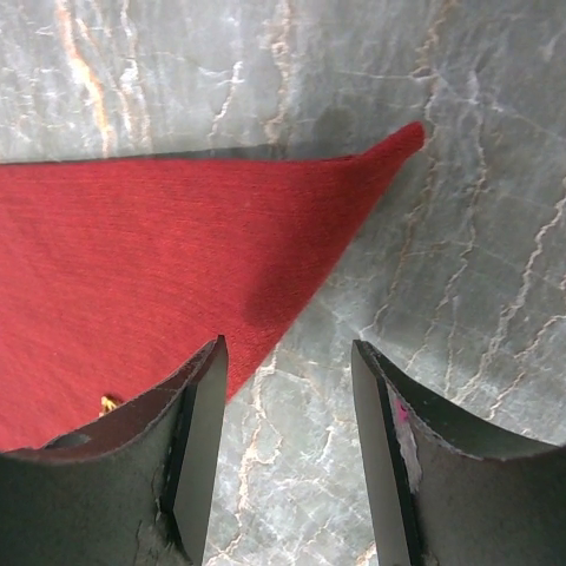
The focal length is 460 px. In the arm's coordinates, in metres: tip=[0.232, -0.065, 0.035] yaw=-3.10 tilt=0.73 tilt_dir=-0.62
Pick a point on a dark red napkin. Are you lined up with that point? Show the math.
Dark red napkin: pixel (76, 280)
Going straight down, the gripper lands at: (328, 317)
Offset right in the image ≈ -0.162 m
Offset up in the image ≈ -0.026 m, ignoring height (the point only appears above the landing spot because of the viewpoint)
Image right, in the arm's axes = (cos(yaw), sin(yaw)) = (cos(-3.10), sin(-3.10)) = (-0.999, -0.042)
Image up, in the arm's axes = (-sin(yaw), cos(yaw)) = (0.042, -0.999)
Move = offset right × image right + offset up × image up = -0.162 × (-0.999, -0.042) + (-0.026) × (0.042, -0.999) = (0.161, 0.033) m
New position = tip + move = (0.232, -0.065) + (0.161, 0.033) = (0.393, -0.032) m
Length of the move = √(0.161² + 0.033²) = 0.164 m
Lined up (within 0.02 m)? 0.164 ≥ 0.02, so no
